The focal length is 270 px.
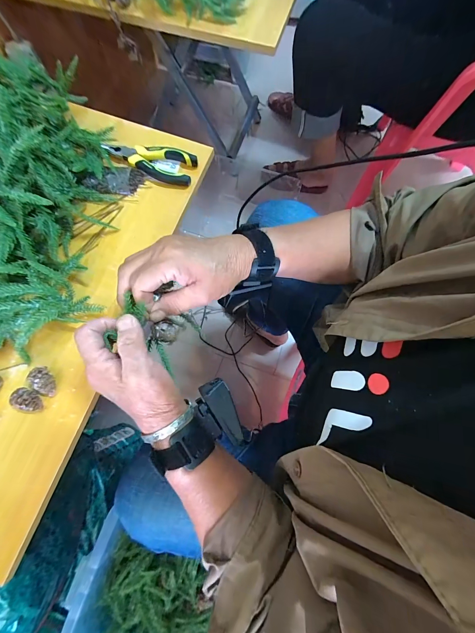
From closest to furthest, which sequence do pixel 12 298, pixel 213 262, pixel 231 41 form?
pixel 213 262 → pixel 12 298 → pixel 231 41

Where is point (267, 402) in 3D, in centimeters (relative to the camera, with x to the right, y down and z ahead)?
(8.8, 25.7, 80.2)

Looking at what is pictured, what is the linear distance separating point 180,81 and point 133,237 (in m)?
0.719

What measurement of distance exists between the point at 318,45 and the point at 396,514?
88.9 centimetres

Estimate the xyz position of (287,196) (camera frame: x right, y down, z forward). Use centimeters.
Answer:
(18.1, -43.9, 99.0)

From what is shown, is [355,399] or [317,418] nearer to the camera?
[355,399]

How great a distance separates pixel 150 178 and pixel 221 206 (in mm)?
599

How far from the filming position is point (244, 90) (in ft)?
3.341

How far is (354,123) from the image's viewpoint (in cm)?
96.5

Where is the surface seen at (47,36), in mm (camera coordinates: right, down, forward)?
(-603, -887, 857)

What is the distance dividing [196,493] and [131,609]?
49.2 cm

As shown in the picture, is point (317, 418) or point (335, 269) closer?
point (317, 418)

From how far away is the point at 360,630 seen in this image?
0.128 metres

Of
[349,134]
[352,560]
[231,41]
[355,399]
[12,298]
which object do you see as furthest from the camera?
[349,134]

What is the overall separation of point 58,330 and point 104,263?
10.5cm

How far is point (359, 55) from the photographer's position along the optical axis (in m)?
0.693

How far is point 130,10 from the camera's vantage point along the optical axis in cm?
50.4

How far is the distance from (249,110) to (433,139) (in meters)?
0.705

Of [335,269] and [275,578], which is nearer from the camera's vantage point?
[275,578]

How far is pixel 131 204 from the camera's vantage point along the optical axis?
39.6cm

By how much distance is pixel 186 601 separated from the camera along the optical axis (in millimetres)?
493

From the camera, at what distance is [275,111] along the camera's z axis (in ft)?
3.549

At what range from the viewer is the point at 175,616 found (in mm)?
480
